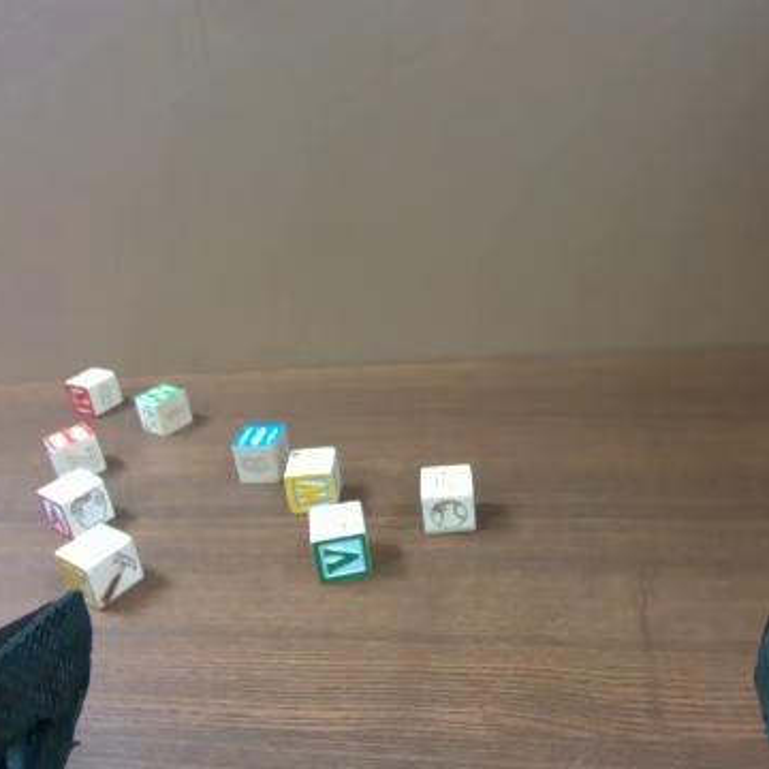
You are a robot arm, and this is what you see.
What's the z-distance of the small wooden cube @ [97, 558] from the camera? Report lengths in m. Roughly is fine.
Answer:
Roughly 0.37m
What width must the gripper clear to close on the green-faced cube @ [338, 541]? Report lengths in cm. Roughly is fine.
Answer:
Roughly 3cm
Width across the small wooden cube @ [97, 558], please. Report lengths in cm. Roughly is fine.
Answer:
Roughly 4cm
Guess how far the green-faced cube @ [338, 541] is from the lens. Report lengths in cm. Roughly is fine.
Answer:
Roughly 37cm
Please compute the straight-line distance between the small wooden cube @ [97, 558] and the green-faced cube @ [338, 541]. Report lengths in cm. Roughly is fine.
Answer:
Roughly 13cm
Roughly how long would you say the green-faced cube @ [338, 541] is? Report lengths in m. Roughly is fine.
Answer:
Roughly 0.04m
